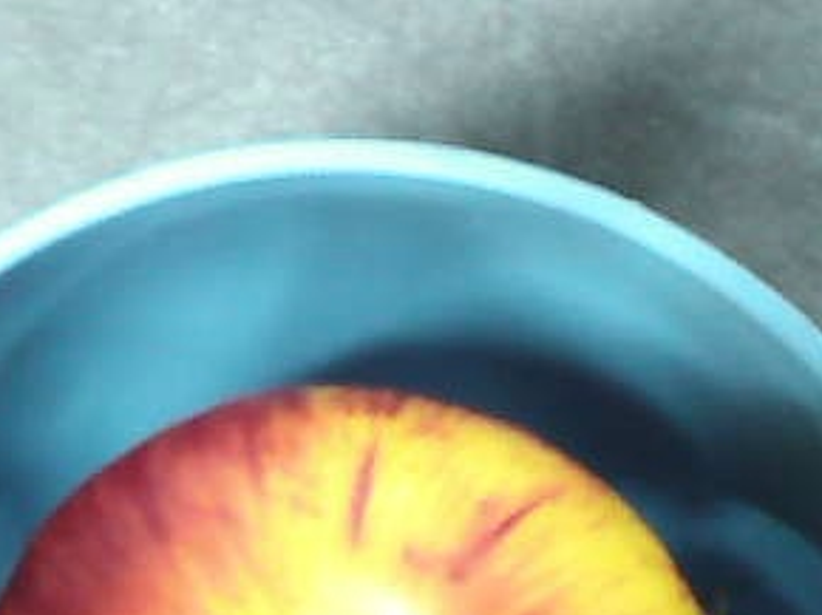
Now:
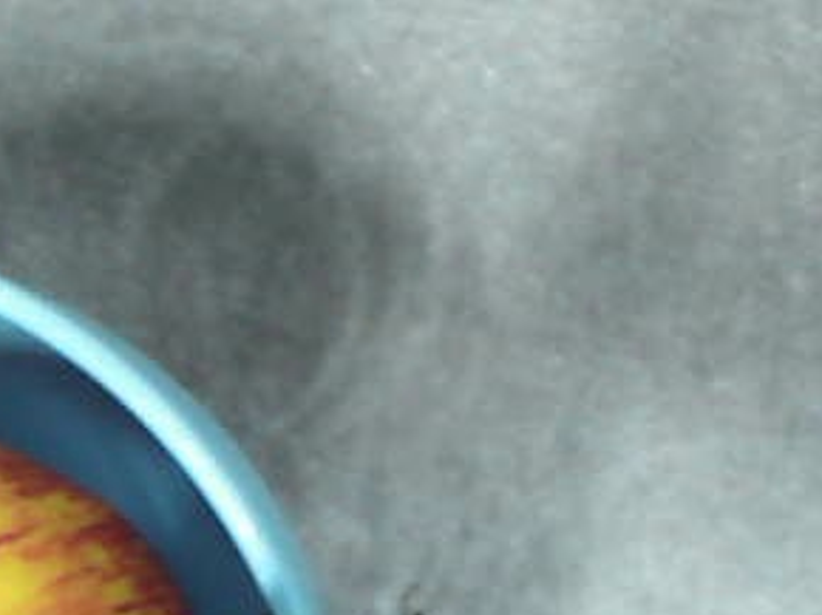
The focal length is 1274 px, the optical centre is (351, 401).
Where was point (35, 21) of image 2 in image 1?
[648, 24]
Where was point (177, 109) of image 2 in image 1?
[765, 162]
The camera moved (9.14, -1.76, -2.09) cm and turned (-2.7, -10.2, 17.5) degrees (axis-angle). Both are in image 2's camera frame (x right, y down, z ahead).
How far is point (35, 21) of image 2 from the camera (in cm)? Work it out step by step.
Match in image 1: (648, 24)
Lens distortion: small
With the camera's turn undone = (648, 24) rotated by (2.7, 10.2, -17.5) degrees = (754, -176)
Disparity in x = 754 - 35 = 719 px
Pixels from centre = 754 - 351 = 403 px
Depth = (focal length * move right - pixels from centre * move ahead) / disparity = (1274 * 9.14 - 403 * (-2.09)) / 719 = (11644.36 - (-842.27)) / 719 = 12486.63 / 719 = 17.4 cm
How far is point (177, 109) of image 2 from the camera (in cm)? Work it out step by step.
Match in image 1: (765, 162)
Lens distortion: small
With the camera's turn undone = (765, 162) rotated by (2.7, 10.2, -17.5) degrees = (925, -80)
Disparity in x = 925 - 177 = 748 px
Pixels from centre = 925 - 351 = 574 px
Depth = (focal length * move right - pixels from centre * move ahead) / disparity = (1274 * 9.14 - 574 * (-2.09)) / 748 = (11644.36 - (-1199.66)) / 748 = 12844.02 / 748 = 17.2 cm
